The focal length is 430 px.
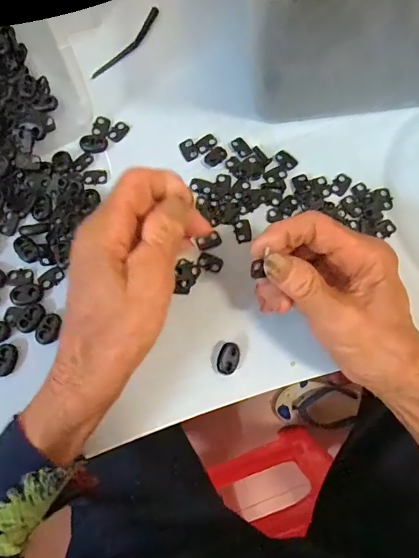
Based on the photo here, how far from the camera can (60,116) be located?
0.34 metres

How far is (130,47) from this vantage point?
14.57 inches

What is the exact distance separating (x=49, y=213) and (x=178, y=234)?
0.14 meters

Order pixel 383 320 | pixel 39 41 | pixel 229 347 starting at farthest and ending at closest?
pixel 39 41 > pixel 229 347 > pixel 383 320

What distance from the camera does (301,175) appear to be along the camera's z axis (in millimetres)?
336

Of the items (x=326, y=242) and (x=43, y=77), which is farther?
(x=43, y=77)

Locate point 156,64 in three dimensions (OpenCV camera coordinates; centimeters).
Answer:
(-4.5, -18.3, 36.4)

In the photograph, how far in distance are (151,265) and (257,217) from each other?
0.13 m

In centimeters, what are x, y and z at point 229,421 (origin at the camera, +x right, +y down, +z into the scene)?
(4.5, 31.1, 93.5)

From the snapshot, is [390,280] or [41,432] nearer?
[41,432]

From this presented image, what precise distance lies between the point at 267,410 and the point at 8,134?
0.80 m

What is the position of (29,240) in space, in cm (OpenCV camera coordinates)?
(-13.3, -2.9, 31.6)

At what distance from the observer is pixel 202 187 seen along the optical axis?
0.33 metres

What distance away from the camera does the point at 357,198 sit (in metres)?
0.33

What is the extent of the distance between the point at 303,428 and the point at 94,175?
787mm

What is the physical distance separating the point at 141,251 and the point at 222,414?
77.4cm

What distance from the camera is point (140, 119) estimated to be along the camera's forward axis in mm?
352

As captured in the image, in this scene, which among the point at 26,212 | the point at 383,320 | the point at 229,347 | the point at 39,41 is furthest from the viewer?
the point at 39,41

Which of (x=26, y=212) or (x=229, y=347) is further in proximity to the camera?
(x=26, y=212)

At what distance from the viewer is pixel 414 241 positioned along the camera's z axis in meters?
0.32

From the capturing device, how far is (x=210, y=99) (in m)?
0.35

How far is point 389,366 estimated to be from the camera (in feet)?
0.79
